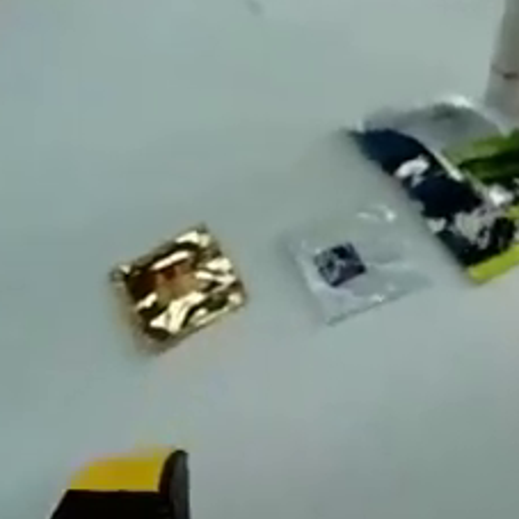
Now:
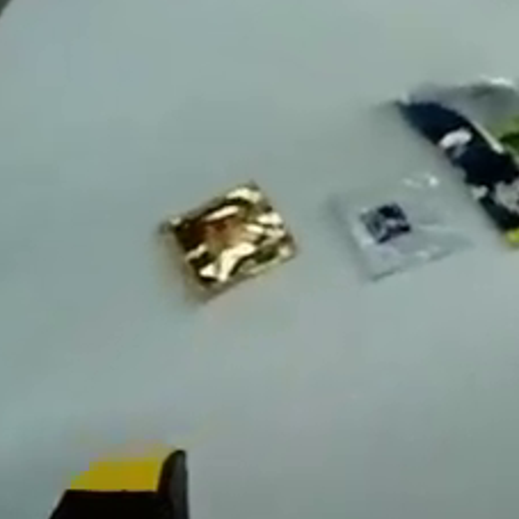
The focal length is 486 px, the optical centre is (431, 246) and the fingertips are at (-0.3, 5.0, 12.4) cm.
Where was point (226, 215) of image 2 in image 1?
[175, 261]
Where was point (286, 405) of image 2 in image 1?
[243, 461]
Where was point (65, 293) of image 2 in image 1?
[20, 346]
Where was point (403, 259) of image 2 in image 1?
[358, 302]
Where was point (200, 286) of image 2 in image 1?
[150, 338]
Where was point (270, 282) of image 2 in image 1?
[222, 331]
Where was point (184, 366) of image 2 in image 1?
[138, 422]
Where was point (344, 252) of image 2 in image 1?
[296, 296]
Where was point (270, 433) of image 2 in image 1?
[228, 490]
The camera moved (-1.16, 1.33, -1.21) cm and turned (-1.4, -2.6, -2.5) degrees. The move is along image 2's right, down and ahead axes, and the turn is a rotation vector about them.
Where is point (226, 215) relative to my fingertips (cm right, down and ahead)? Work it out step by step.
In image 1: (175, 261)
Lens distortion: too large to triangulate
Depth ≈ 25.8 cm
Right of the camera ≈ -11.7 cm
Down from the camera ≈ -1.8 cm
From the fingertips = (right, down, depth) − fingertips = (-11.7, -1.8, 25.8) − (-0.3, 5.0, 12.4) = (-11.4, -6.8, 13.4) cm
Between the fingers? no
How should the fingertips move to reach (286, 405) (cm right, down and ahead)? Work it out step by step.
In image 1: (243, 461)
Lens distortion: too large to triangulate
Depth ≈ 19.4 cm
Right of the camera ≈ -6.2 cm
Down from the camera ≈ 6.8 cm
From the fingertips = (right, down, depth) − fingertips = (-6.2, 6.8, 19.4) − (-0.3, 5.0, 12.4) = (-5.9, 1.8, 7.0) cm
Between the fingers? no
